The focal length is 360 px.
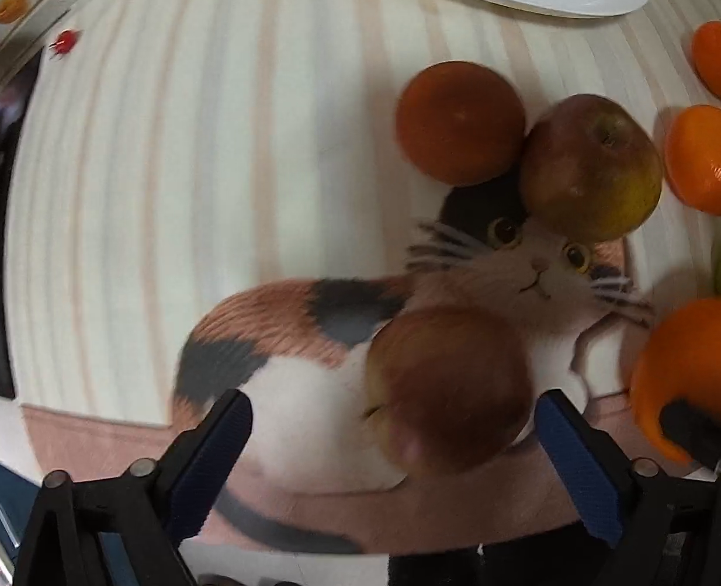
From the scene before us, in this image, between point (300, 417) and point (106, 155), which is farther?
point (106, 155)

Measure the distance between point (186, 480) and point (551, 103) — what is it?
0.690 feet

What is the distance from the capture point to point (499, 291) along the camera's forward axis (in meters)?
0.147

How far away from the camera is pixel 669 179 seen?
131 millimetres

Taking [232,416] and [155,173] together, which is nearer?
[232,416]

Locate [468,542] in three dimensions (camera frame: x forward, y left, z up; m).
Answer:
(0.147, -0.053, -0.131)

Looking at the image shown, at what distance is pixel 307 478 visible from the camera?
0.160 m

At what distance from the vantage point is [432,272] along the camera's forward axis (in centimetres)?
15.2

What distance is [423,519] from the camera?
0.151 metres

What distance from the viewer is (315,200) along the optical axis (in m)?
0.161

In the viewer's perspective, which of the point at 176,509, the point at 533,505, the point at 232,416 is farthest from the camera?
the point at 533,505

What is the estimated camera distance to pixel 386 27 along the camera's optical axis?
0.515ft

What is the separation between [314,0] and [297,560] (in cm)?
122.1

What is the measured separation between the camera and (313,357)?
0.160m

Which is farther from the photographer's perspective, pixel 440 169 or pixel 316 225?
pixel 316 225

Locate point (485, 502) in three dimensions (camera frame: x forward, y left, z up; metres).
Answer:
(0.145, -0.059, -0.103)

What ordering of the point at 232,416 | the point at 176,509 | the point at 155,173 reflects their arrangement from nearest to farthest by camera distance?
1. the point at 176,509
2. the point at 232,416
3. the point at 155,173

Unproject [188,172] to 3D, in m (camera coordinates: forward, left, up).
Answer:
(0.174, 0.096, 0.066)

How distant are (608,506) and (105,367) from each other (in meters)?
0.255

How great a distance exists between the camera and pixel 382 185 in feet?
0.513

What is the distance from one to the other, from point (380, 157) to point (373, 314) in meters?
0.072

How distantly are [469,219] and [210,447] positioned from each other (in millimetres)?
133

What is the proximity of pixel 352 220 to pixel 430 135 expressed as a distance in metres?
0.058
